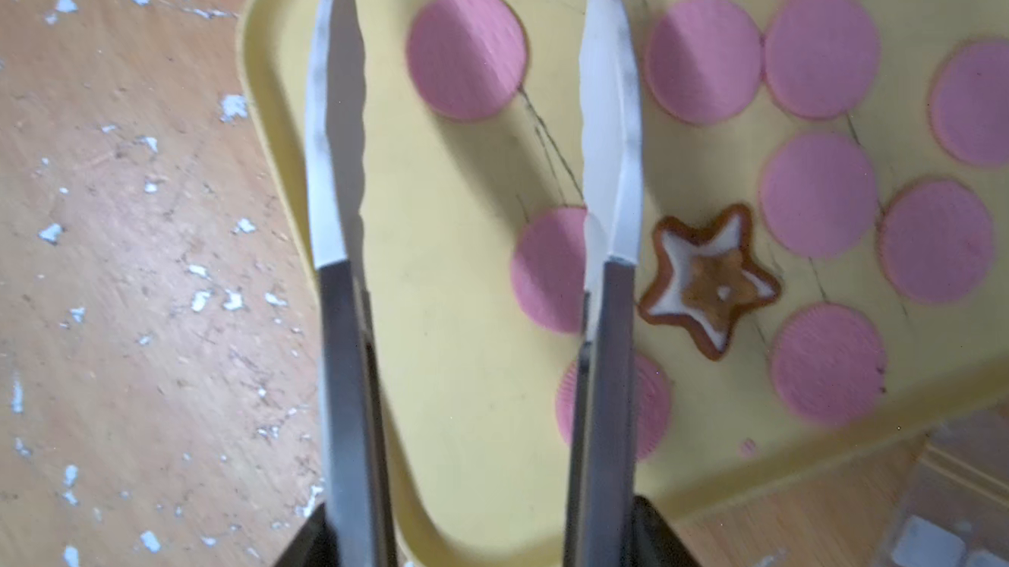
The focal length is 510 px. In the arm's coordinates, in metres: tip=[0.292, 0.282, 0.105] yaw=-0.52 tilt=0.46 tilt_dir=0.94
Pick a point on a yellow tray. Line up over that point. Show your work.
Yellow tray: pixel (443, 399)
Going straight down, the gripper lands at: (458, 379)
Error right in the picture ≈ -0.005 m
Error up in the picture ≈ -0.007 m
Picture right, in the arm's axes = (cos(yaw), sin(yaw)) = (cos(-0.52), sin(-0.52)) = (0.868, -0.497)
Picture up, in the arm's axes = (-sin(yaw), cos(yaw)) = (0.497, 0.868)
Move = error right * picture right + error up * picture up = -0.005 * (0.868, -0.497) + (-0.007) * (0.497, 0.868) = (-0.008, -0.004) m
Goal = tip + move = (0.292, 0.282) + (-0.008, -0.004) = (0.284, 0.278) m
Distance to move = sqrt((-0.008)^2 + (-0.004)^2) = 0.009 m
Lined up before moving (within 0.02 m)? 0.009 < 0.02, so yes
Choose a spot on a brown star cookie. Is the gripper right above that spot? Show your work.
Brown star cookie: pixel (711, 278)
Going straight down, the gripper lands at: (458, 379)
Error right in the picture ≈ 0.086 m
Error up in the picture ≈ 0.037 m
Picture right, in the arm's axes = (cos(yaw), sin(yaw)) = (cos(-0.52), sin(-0.52)) = (0.868, -0.497)
Picture up, in the arm's axes = (-sin(yaw), cos(yaw)) = (0.497, 0.868)
Move = error right * picture right + error up * picture up = 0.086 * (0.868, -0.497) + 0.037 * (0.497, 0.868) = (0.093, -0.011) m
Goal = tip + move = (0.292, 0.282) + (0.093, -0.011) = (0.385, 0.271) m
Distance to move = sqrt(0.093^2 + (-0.011)^2) = 0.094 m
Lined up (within 0.02 m)? 0.094 >= 0.02, so no
